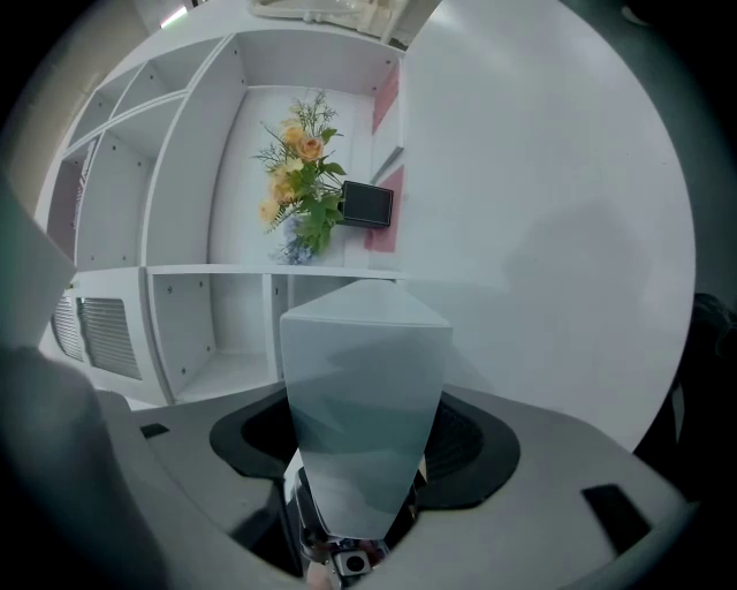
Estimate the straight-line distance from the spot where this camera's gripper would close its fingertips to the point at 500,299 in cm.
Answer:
17.3

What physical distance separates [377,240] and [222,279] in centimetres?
49.3

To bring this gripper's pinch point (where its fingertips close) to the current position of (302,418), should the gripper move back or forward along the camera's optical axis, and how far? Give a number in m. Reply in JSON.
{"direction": "back", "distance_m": 0.050}

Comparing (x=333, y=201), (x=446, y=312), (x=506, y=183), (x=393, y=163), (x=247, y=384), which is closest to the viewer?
(x=506, y=183)

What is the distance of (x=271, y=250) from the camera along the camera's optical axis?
1.619 ft

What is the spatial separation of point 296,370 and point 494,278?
8.38 inches

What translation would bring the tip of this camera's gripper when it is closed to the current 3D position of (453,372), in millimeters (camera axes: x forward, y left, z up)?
(119, -133, -58)

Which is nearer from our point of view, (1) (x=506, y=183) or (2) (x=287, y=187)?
(1) (x=506, y=183)

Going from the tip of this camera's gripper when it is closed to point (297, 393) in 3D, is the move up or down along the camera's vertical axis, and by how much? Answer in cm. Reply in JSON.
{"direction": "up", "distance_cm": 1.9}

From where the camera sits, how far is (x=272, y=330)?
296mm

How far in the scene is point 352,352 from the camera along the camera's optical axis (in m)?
0.05

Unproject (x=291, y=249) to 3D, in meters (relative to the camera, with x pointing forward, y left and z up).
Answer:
(0.460, 0.211, 0.133)

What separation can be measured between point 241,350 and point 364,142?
2.810ft

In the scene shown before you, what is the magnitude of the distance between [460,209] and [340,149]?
0.54m

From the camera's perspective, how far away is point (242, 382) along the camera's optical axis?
0.36 meters

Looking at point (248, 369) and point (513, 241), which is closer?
point (513, 241)

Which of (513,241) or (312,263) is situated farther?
(312,263)

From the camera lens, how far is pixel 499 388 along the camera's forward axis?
155 millimetres

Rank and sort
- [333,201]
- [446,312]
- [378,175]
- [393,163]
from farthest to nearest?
[378,175] → [393,163] → [333,201] → [446,312]

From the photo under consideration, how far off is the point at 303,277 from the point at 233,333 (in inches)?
11.98

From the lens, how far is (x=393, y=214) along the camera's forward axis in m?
0.41

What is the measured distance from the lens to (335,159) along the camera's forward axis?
1.650 feet

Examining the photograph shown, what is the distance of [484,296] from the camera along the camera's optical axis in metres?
0.19

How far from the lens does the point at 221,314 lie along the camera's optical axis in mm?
463

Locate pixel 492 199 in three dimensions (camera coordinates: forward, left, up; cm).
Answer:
(16.6, -15.1, 11.6)

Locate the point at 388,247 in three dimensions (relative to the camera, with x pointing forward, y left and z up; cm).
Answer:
(43.4, -5.6, 12.6)

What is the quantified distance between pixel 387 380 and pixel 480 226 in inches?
8.76
